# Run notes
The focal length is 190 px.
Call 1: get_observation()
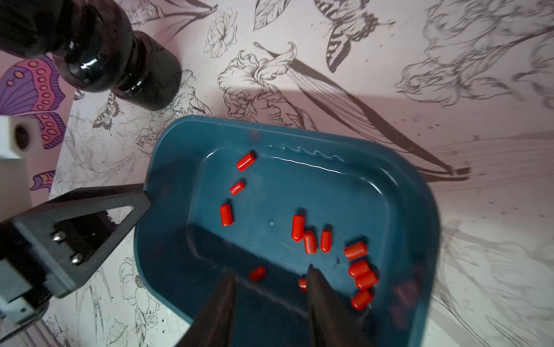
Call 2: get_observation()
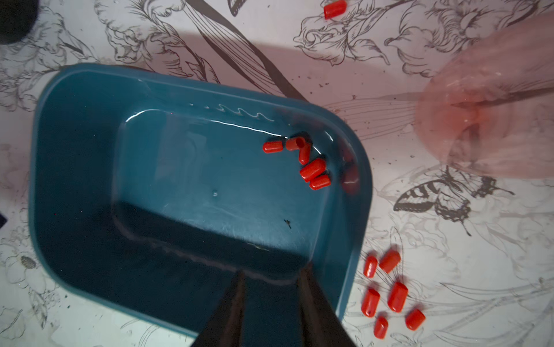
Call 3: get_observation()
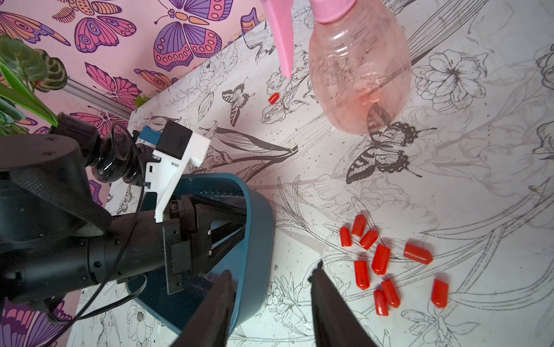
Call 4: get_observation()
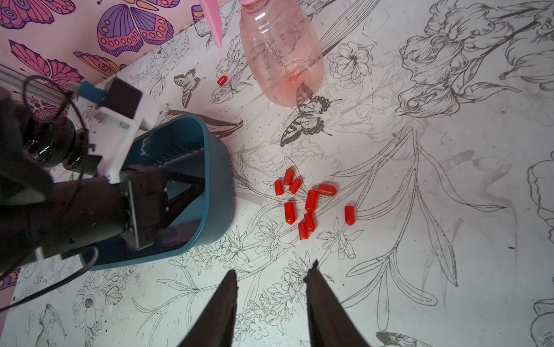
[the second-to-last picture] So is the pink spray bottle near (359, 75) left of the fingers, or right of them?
right

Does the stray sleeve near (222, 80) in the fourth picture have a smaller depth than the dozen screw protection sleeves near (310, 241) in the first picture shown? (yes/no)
No.

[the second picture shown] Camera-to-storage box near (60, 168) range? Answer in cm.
16.5

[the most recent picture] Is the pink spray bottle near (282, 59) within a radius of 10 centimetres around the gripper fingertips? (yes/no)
No.

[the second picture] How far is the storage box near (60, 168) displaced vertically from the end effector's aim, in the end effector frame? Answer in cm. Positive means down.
-1.5

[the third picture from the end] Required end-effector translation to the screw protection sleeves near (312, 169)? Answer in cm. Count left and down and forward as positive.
(-3.5, -1.1, +9.2)

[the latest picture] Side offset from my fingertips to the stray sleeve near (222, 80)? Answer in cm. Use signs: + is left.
+9.1

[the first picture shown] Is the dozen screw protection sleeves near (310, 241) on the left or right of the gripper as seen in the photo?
right

